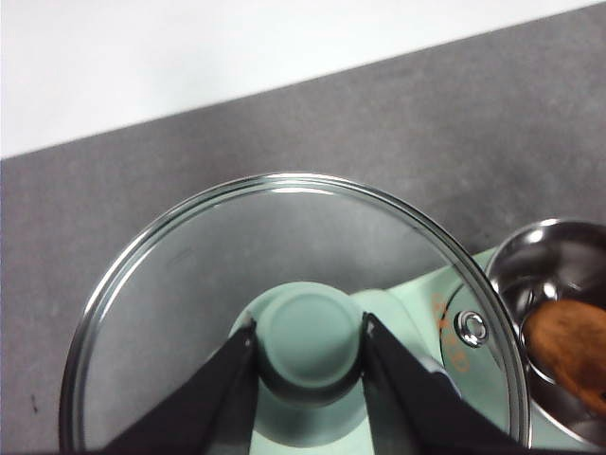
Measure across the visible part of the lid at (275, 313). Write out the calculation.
Physical size ≈ 15.1 cm
Edge pixels: (84, 313), (505, 313)
Size in the image = 505 − 84 = 421 px
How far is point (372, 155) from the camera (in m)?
0.511
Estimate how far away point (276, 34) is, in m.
0.487
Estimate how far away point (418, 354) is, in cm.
15.8
